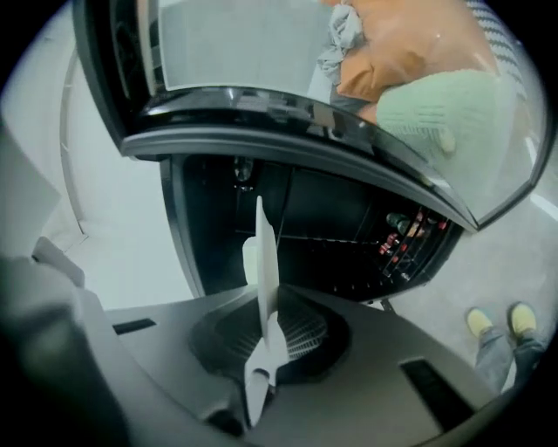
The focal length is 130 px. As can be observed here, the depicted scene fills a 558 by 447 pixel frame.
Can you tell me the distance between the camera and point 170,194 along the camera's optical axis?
15.0cm

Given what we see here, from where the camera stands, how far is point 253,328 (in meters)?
0.08

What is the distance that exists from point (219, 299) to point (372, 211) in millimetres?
625

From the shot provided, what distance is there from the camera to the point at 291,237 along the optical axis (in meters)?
0.52

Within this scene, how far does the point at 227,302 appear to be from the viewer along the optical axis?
0.07 meters

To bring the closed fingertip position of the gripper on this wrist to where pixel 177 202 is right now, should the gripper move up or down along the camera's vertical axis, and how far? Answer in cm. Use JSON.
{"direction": "up", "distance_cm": 8.0}

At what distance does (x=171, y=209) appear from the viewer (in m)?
0.16

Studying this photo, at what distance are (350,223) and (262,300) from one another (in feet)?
1.78

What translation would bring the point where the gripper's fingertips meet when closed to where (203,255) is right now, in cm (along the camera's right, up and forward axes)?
(-14.2, -1.5, 13.2)

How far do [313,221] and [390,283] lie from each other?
37.3 cm

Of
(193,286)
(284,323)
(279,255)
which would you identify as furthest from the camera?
(279,255)

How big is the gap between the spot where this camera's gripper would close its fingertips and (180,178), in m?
0.17

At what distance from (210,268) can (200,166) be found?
0.22 m

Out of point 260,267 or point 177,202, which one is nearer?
point 260,267

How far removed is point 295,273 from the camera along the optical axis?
38.0cm

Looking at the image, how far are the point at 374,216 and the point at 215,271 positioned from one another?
0.64 metres

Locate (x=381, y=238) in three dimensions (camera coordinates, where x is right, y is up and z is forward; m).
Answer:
(0.500, -0.084, 0.538)

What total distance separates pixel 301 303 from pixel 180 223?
0.642ft

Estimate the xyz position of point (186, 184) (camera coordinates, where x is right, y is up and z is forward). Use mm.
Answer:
(-126, 51, 157)

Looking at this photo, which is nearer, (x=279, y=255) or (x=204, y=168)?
(x=204, y=168)

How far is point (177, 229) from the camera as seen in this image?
17.4 centimetres

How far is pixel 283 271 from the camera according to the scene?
37.9 cm

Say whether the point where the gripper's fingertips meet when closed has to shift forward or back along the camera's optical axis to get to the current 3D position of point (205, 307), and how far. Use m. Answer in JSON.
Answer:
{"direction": "back", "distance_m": 0.046}

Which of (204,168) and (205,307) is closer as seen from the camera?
(205,307)

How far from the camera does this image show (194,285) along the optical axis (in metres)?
0.23

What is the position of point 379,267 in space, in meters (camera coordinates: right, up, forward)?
(0.412, -0.187, 0.440)

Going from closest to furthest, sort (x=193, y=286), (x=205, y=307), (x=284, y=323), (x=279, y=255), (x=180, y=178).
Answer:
(x=205, y=307) < (x=284, y=323) < (x=180, y=178) < (x=193, y=286) < (x=279, y=255)
